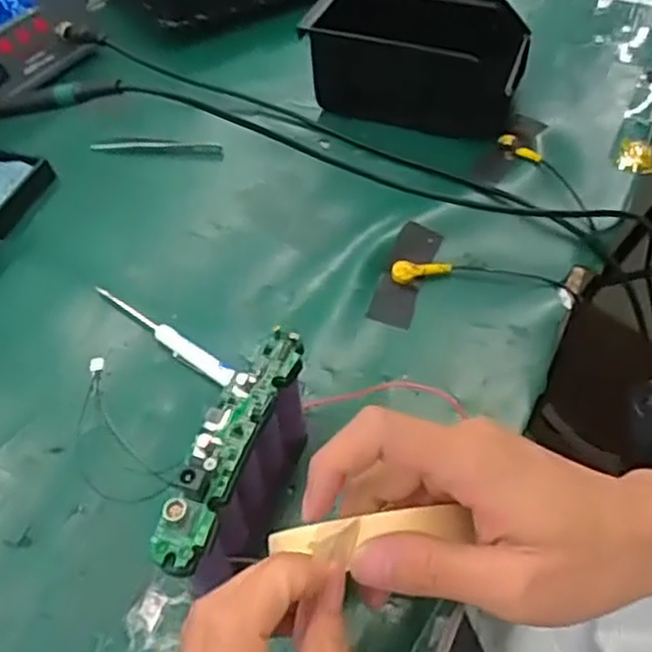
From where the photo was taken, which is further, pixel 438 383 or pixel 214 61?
pixel 214 61

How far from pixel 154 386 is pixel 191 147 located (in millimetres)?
221

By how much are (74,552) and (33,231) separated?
0.254m

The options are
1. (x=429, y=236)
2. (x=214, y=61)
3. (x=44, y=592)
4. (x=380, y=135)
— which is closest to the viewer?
(x=44, y=592)

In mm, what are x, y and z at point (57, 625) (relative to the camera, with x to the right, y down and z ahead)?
(-130, 144, 384)

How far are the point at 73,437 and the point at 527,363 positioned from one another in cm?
27.2

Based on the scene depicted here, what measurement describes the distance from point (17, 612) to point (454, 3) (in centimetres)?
51.9

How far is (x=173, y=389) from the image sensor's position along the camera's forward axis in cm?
45.4

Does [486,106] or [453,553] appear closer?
[453,553]

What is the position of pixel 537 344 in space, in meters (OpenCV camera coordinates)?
(0.133, 0.011, 0.454)

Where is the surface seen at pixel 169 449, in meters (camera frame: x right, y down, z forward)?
(-0.088, 0.069, 0.432)

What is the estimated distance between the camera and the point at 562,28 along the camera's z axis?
2.193 feet

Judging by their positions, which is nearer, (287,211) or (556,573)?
(556,573)

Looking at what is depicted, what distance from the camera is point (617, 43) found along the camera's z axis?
0.632 metres

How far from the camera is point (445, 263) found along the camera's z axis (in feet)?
1.609

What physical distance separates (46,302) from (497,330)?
301mm

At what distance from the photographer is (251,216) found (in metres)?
0.534

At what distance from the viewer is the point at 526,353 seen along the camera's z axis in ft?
1.477

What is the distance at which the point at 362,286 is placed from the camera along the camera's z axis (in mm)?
486

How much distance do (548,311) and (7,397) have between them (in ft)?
1.110

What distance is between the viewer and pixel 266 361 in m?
0.363

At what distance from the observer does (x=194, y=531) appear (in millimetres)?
318

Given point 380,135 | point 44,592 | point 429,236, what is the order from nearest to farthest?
point 44,592 → point 429,236 → point 380,135
